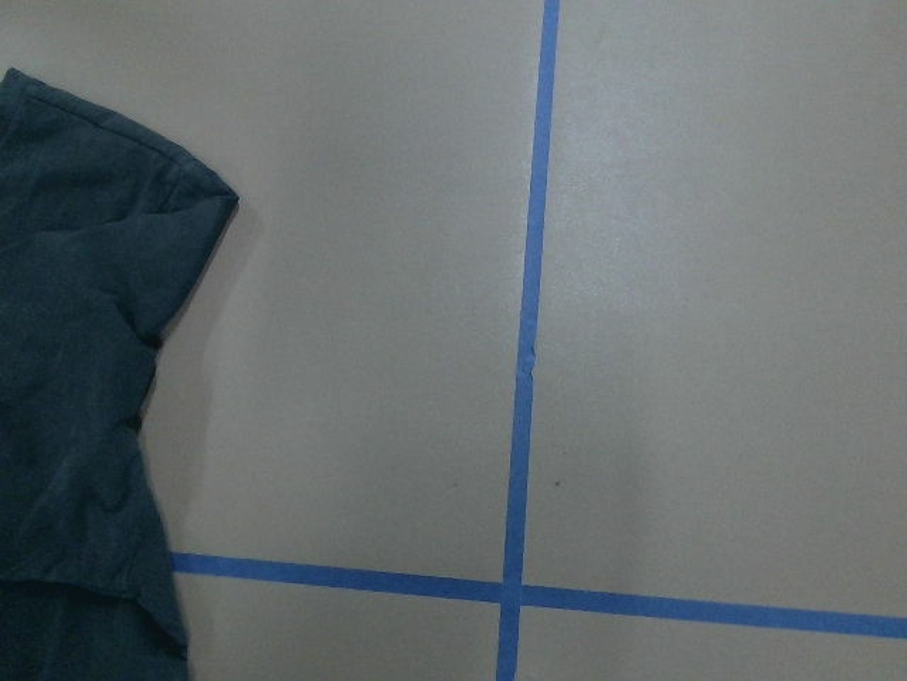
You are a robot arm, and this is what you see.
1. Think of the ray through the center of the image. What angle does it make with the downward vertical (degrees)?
17°
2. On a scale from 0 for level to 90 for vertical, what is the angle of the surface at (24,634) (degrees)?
5°
